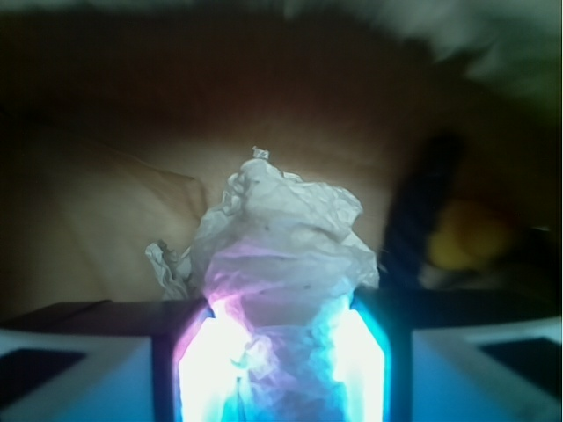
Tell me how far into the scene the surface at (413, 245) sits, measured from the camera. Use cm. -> I'd say 14.6cm.
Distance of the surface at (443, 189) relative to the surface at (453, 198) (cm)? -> Looks like 0.7cm.
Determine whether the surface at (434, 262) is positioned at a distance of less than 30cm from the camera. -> Yes
